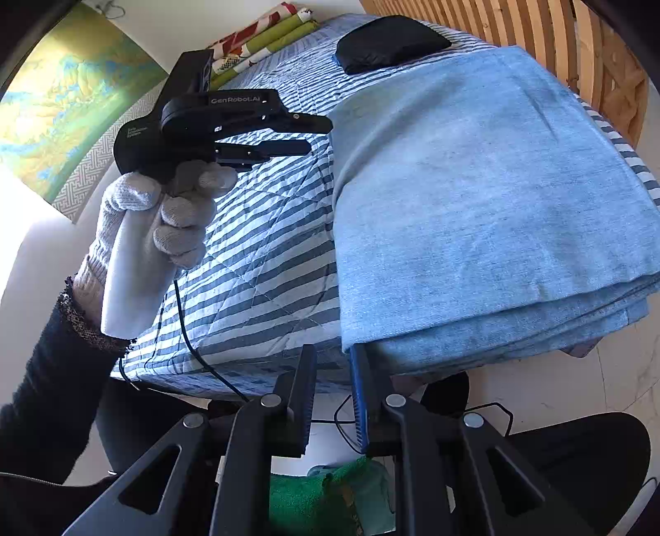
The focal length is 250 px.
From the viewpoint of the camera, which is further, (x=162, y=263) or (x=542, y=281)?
(x=162, y=263)

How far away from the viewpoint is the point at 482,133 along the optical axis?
0.128 m

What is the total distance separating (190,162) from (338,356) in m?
0.181

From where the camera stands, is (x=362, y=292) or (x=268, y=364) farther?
(x=268, y=364)

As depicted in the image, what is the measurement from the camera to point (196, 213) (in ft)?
0.521

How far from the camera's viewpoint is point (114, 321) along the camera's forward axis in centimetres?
15.0

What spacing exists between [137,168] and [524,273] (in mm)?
241

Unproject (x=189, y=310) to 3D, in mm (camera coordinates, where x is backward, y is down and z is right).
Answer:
(-266, 29, -165)

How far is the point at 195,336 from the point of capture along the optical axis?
240 mm

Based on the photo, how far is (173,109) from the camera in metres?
0.114

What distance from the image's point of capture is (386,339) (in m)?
0.121

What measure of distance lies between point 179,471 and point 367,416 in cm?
5.9

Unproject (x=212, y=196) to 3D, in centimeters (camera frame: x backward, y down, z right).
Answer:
(-16.8, -6.7, -8.8)

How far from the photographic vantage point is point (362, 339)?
0.123 meters

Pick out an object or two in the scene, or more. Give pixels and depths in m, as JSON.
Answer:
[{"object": "folded light-blue blanket", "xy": [487, 198], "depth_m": 0.115}, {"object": "striped bed", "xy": [264, 231], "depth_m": 0.251}, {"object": "green cloth", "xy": [314, 498], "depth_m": 0.240}]

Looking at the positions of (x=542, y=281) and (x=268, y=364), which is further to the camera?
(x=268, y=364)

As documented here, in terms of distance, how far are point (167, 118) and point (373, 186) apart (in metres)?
0.149

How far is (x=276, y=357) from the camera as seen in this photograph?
0.183m
